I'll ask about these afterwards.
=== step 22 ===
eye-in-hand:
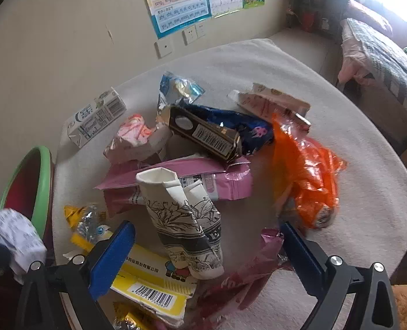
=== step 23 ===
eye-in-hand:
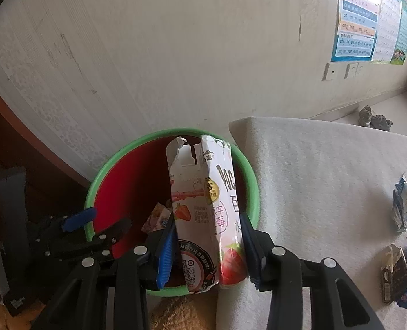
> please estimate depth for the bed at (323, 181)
21.0 centimetres
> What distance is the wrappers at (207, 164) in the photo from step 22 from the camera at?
15.7 centimetres
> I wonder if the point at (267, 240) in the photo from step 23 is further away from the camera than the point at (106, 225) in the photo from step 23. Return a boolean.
false
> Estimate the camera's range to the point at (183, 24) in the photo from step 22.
66.9 centimetres
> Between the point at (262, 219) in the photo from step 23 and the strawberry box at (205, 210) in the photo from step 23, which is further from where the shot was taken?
the point at (262, 219) in the photo from step 23
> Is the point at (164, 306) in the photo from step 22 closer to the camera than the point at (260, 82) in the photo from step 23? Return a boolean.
true
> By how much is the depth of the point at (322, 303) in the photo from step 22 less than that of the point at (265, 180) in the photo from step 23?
19.2 centimetres
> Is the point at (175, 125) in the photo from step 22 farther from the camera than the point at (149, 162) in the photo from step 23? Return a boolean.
false
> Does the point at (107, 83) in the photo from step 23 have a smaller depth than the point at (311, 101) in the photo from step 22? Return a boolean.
false
